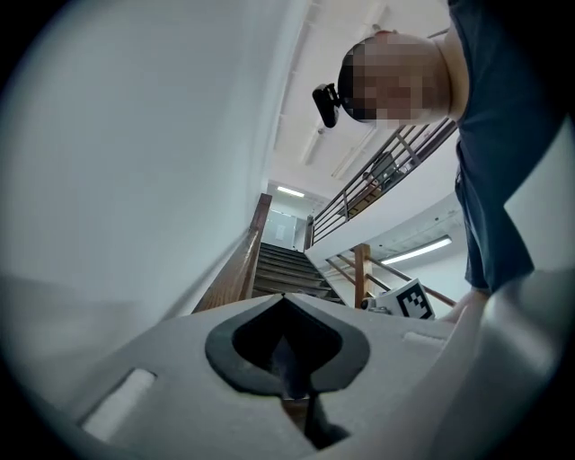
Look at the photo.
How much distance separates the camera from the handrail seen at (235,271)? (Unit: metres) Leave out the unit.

0.38

